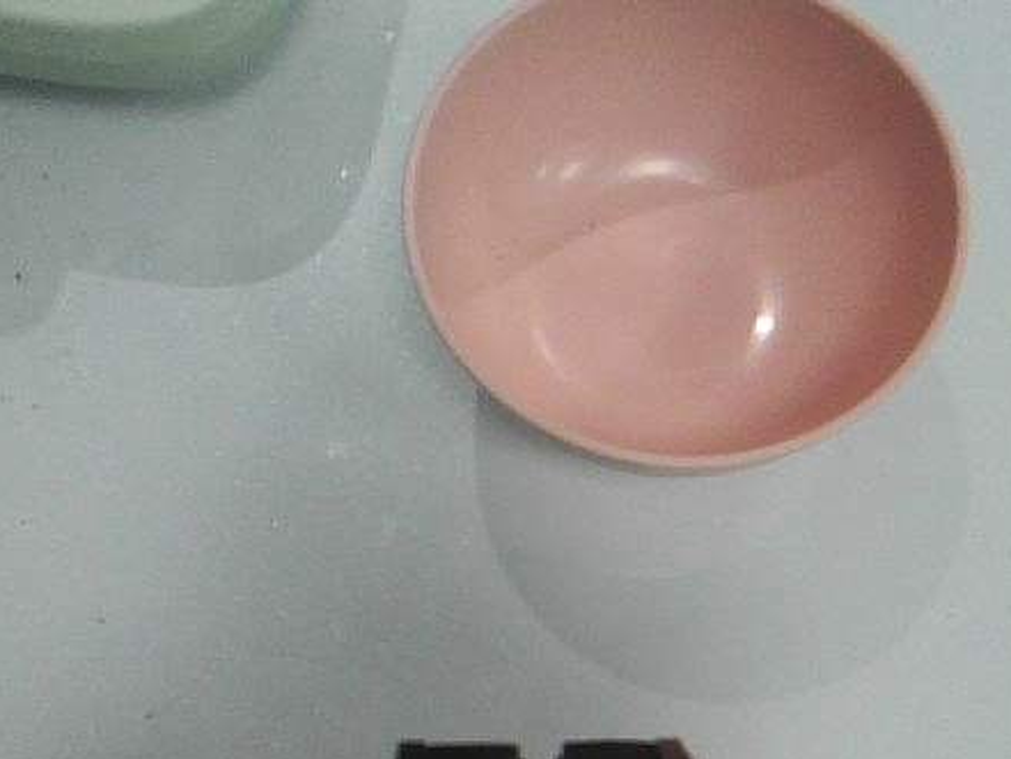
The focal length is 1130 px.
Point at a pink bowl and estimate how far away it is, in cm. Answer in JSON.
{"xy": [688, 212], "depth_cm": 31.4}
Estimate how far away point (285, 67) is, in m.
0.347
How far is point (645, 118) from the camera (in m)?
0.306
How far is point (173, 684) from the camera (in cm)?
30.3
